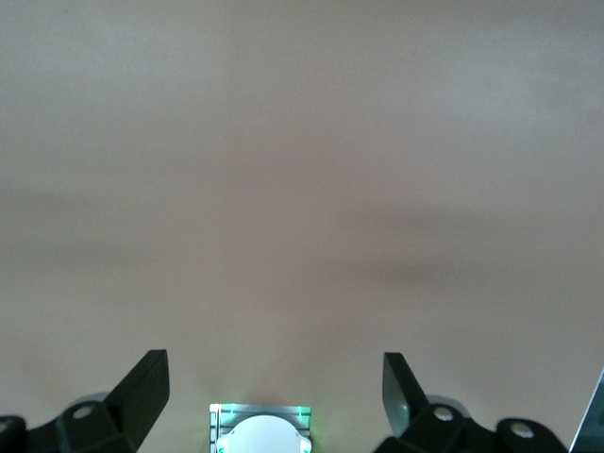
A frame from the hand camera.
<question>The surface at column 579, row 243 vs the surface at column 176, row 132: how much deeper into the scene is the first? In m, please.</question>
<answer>The surface at column 579, row 243 is farther from the camera than the surface at column 176, row 132 by 0.084 meters.</answer>
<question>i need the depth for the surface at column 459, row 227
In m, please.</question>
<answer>The depth of the surface at column 459, row 227 is 0.612 meters.</answer>
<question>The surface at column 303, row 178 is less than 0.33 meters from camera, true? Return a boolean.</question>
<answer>false</answer>
